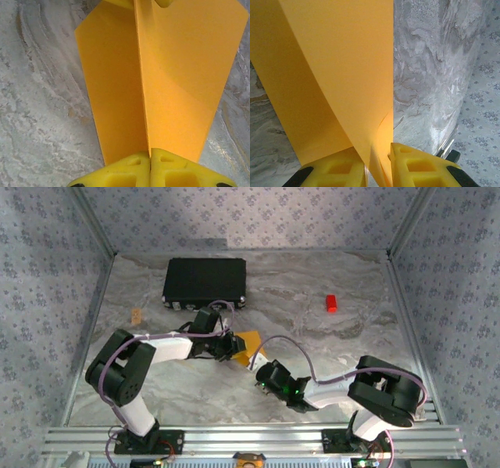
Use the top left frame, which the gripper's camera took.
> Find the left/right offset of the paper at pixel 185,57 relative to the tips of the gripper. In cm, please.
It's 2.3 centimeters to the right.
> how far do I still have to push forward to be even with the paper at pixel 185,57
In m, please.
About 0.059 meters along the axis.
